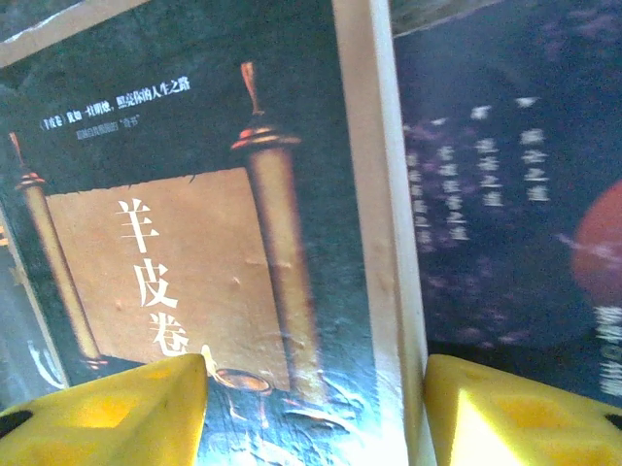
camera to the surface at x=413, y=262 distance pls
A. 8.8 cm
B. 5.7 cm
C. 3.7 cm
A.
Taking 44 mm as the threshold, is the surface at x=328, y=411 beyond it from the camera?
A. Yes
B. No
A.
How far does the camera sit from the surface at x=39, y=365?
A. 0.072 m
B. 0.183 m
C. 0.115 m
B.
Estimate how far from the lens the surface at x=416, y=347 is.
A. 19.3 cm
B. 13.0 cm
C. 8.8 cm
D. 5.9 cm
C.
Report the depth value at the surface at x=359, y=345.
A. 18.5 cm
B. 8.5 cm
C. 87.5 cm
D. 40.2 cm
B.
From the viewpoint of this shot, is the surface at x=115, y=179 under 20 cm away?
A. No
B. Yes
B.
